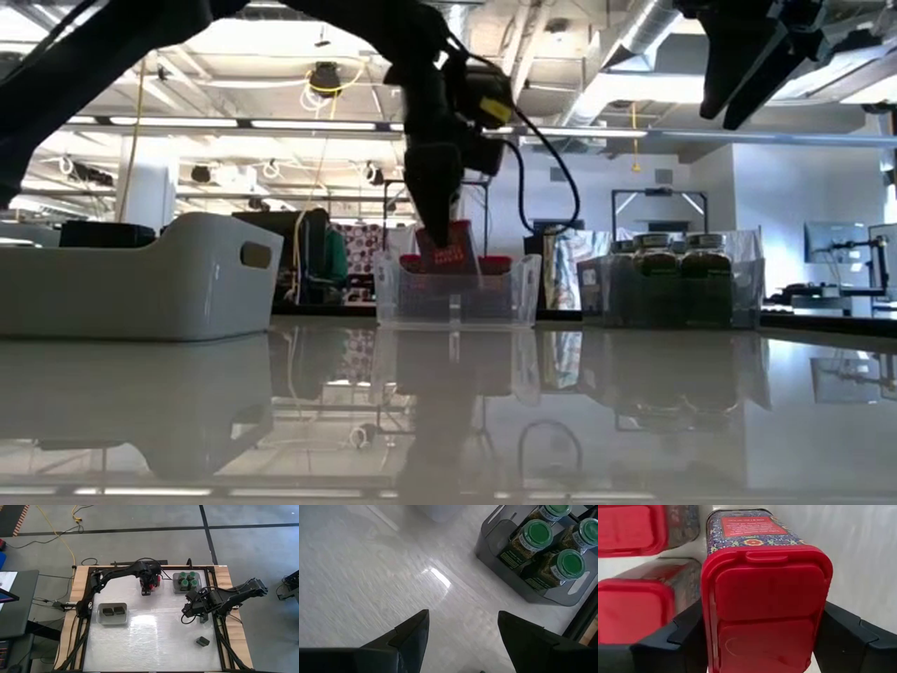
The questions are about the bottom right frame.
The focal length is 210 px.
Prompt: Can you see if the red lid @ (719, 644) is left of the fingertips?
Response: Yes

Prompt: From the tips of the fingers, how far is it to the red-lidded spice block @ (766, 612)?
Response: 0.037 m

